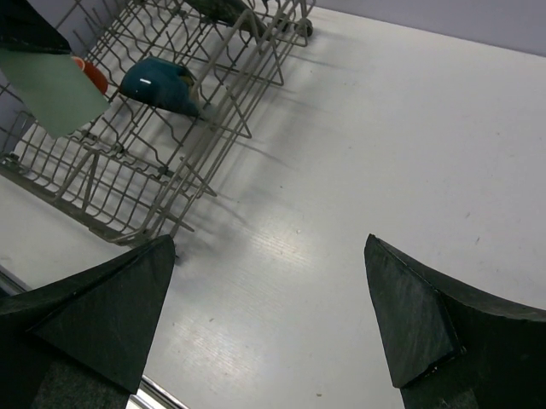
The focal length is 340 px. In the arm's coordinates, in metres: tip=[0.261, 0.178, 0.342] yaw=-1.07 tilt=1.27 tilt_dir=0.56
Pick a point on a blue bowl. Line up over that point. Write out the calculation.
Blue bowl: pixel (152, 83)
Where the gripper would land: (327, 310)
Gap right in the picture ~ -0.227 m
Gap up in the picture ~ 0.309 m
Picture right, in the arm's axes = (cos(yaw), sin(yaw)) = (cos(-1.07), sin(-1.07)) = (0.480, -0.877)
Picture up, in the arm's axes = (-sin(yaw), cos(yaw)) = (0.877, 0.480)
Move = gap right * picture right + gap up * picture up = -0.227 * (0.480, -0.877) + 0.309 * (0.877, 0.480) = (0.162, 0.347) m
Target = tip + move = (0.261, 0.178) + (0.162, 0.347) = (0.423, 0.525) m
Length of the move = sqrt(0.162**2 + 0.347**2) = 0.383 m
Lined up to begin with (within 0.02 m)? 0.383 >= 0.02, so no
